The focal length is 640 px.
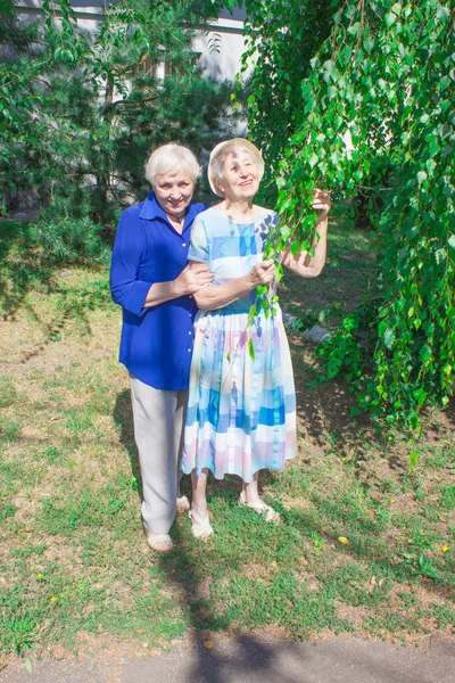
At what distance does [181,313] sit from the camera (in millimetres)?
2936

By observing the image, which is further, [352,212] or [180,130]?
[180,130]

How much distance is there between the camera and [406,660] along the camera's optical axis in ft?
8.73

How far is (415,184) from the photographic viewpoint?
2.70 meters

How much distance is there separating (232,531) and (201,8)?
16.6 ft

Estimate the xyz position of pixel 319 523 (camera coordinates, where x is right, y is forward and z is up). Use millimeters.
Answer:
(497, 3498, -984)

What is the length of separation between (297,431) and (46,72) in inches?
201

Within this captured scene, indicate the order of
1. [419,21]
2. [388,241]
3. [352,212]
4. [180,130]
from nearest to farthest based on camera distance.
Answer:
1. [419,21]
2. [388,241]
3. [352,212]
4. [180,130]

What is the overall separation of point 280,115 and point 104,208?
379 cm

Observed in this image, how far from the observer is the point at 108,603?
2883mm

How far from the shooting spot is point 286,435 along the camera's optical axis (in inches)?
125

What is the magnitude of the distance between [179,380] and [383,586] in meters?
1.39

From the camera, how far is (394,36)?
97.7 inches

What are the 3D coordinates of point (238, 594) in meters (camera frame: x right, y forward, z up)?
(0.05, 2.97, -1.17)

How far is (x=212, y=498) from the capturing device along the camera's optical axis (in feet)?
12.0

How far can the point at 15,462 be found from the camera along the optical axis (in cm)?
391

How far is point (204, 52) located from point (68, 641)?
10.3 metres

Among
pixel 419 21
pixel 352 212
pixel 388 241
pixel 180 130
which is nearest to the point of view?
pixel 419 21

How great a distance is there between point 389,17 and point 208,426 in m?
1.88

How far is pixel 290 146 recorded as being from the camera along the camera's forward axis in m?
2.90

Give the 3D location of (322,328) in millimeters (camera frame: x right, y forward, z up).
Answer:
(865, 5871, 119)

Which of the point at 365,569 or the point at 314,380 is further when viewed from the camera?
the point at 314,380

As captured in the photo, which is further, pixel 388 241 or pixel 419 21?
pixel 388 241
